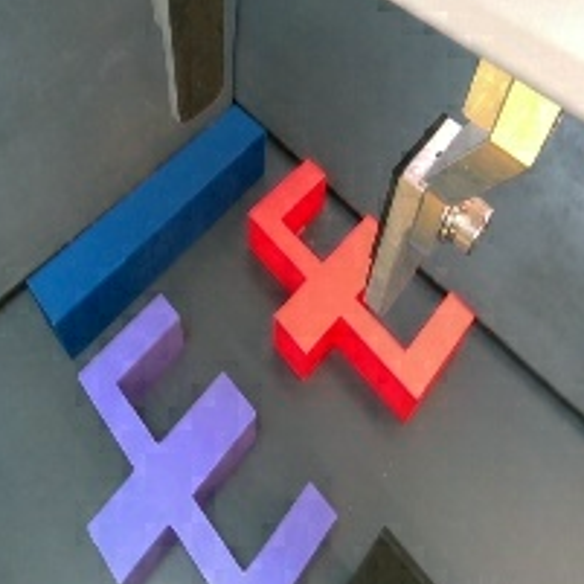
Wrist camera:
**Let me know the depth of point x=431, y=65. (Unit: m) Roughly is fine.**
approximately 0.31 metres

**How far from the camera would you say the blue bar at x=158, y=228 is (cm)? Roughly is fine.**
approximately 32 centimetres

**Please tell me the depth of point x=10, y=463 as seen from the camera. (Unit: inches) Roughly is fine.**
approximately 11 inches

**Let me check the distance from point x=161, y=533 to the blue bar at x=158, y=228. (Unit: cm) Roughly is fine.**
approximately 16 centimetres

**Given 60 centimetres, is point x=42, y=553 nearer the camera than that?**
yes

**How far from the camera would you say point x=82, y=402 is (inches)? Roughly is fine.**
approximately 12 inches

